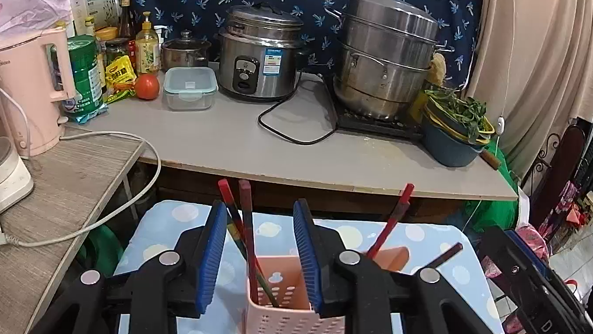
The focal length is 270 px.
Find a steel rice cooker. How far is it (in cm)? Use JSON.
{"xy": [264, 52], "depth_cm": 70.4}
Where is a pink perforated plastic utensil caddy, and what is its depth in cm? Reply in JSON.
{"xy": [291, 326], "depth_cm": 23.0}
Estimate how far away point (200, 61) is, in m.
0.91
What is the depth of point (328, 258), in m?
0.08
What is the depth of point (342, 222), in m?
0.48
